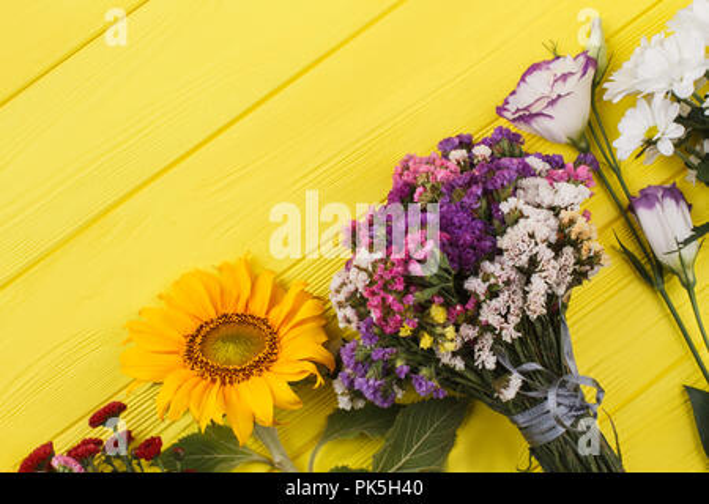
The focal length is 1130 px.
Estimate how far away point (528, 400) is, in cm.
81.4
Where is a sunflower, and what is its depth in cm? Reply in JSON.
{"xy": [227, 347], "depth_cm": 86.7}
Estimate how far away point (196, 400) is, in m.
0.848
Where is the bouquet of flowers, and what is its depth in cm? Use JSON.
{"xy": [476, 292], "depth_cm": 76.7}
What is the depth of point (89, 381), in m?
0.918
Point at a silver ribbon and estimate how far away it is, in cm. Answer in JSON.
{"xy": [555, 397], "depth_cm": 80.0}
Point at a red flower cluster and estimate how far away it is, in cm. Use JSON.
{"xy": [98, 451], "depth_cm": 84.7}
